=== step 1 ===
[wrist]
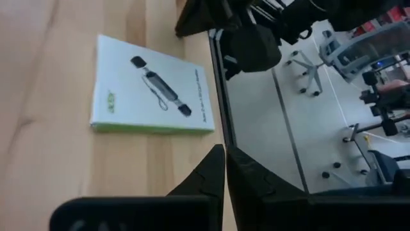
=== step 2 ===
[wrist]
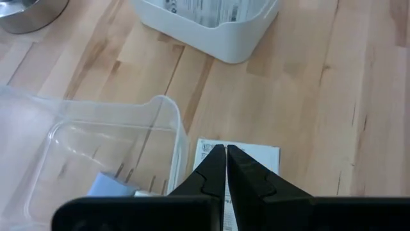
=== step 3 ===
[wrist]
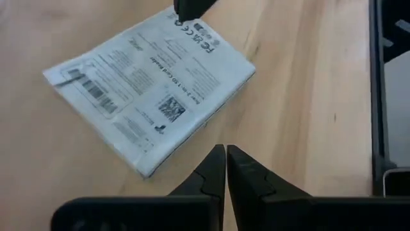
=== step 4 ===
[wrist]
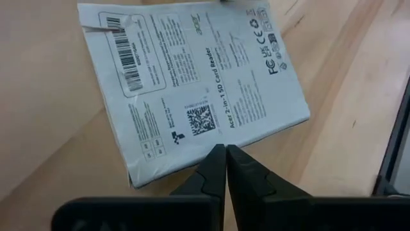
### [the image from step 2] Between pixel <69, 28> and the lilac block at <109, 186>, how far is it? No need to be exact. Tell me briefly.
Approximately 0.26 m.

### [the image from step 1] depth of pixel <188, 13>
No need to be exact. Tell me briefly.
Depth: 0.24 m.

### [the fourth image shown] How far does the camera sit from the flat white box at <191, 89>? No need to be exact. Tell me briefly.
I'd say 0.11 m.

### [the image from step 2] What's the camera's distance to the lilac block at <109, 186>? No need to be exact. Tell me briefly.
0.20 m, roughly.

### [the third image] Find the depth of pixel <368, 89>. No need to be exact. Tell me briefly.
Pixel <368, 89> sits about 0.22 m away.

